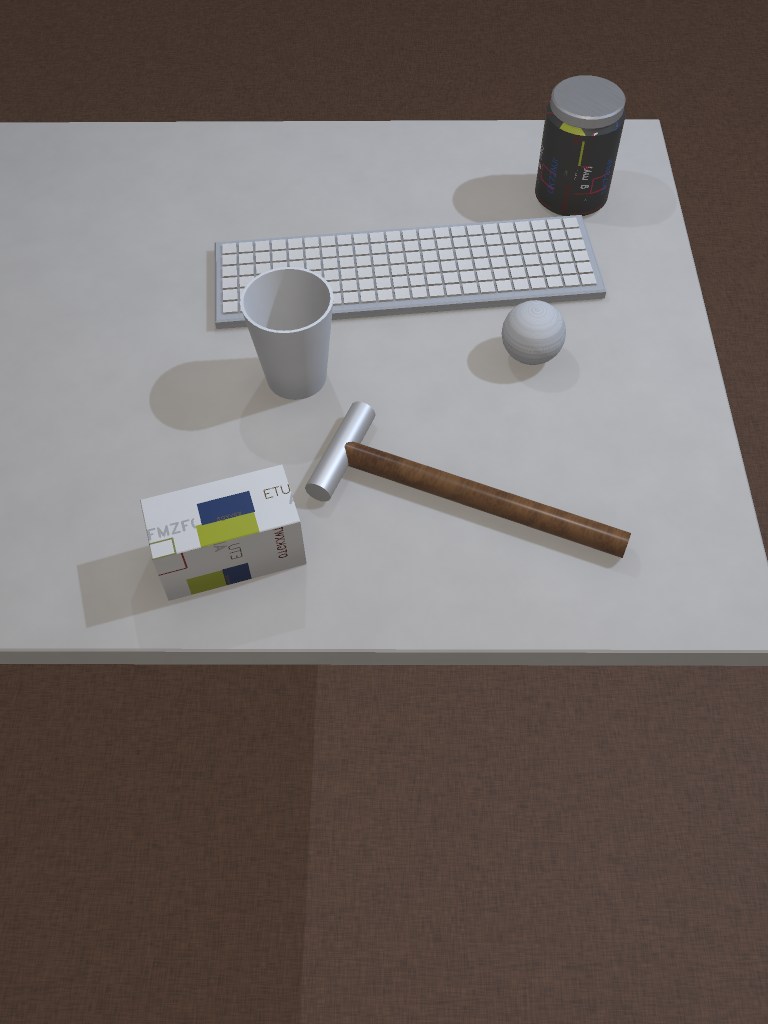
The ball located at (533, 332) or the box located at (223, 532): which one is nearer the camera? -> the box
Estimate the true distance between the keyboard located at (423, 267) and the ball located at (533, 332). -> 7.3 in
Distance between the box located at (223, 532) and the jar located at (580, 145) please -> 23.9 in
Does pixel (41, 542) appear closer to the camera than the keyboard located at (423, 267) in this picture? -> yes
Please tell me the depth of the jar located at (580, 145) as seen from the camera. -> 42.9 in
What's the camera's distance to pixel (180, 392)? -> 40.6 in
